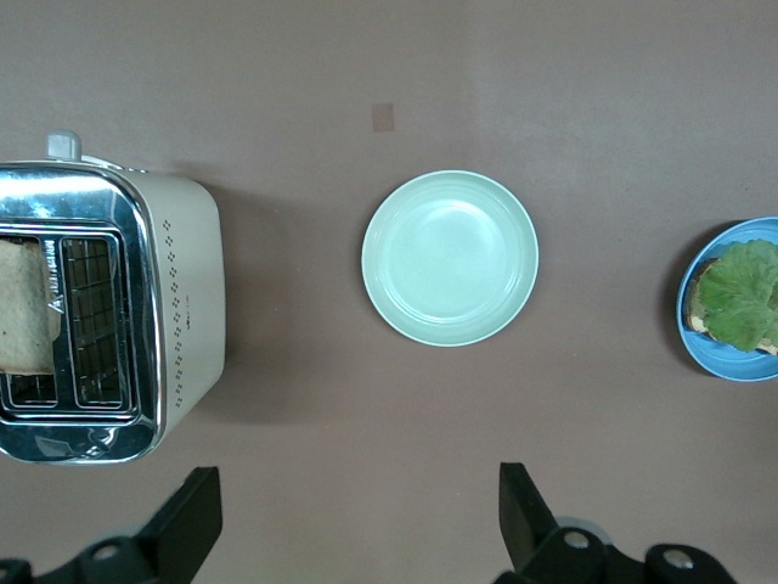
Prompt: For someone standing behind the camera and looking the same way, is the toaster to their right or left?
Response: Left.

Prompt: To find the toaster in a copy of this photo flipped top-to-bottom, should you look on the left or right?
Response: Left.

